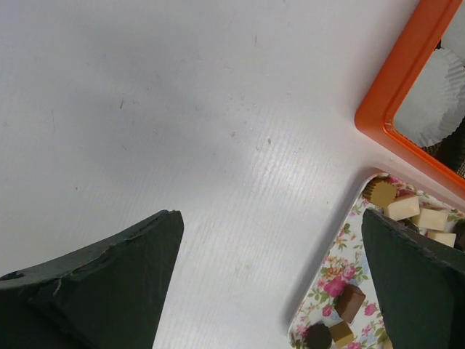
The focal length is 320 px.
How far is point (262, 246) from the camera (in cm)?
32.3
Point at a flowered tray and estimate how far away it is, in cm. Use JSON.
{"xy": [344, 268], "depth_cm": 34.7}
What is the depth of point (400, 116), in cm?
32.0
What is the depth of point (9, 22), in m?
0.238
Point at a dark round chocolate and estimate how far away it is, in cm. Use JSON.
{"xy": [321, 334], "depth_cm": 34.4}
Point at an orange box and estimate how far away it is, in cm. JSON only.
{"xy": [430, 23], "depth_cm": 27.4}
